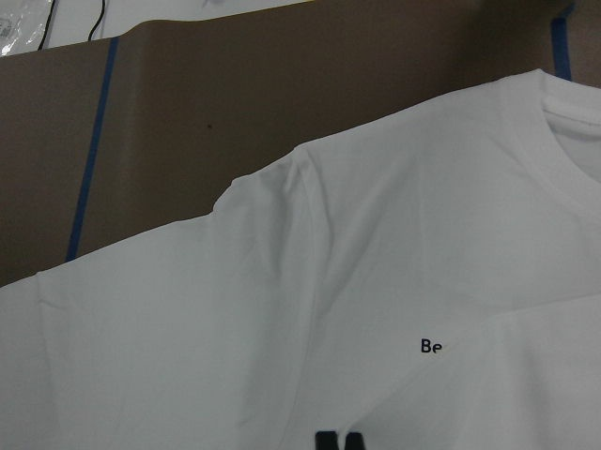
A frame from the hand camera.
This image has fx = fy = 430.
[request] How far does the surface at 28,409 sit from the surface at 494,92, in centimeters?
[reply] Straight line: 44.0 centimeters.
[request] From the surface at 111,82, how far is the surface at 168,349, in centimeters?
[reply] They're about 27.2 centimeters apart.
[request] Estimate the distance between the camera and the surface at 284,318. Use centimeters.
[reply] The depth is 31.4 centimeters.
[request] what depth is the surface at 300,163 at
Use centimeters.
[reply] 34.7 centimeters.
[request] Give an estimate of the distance between the surface at 300,163 and the surface at 284,318. Use centimeters.
[reply] Around 12.2 centimeters.
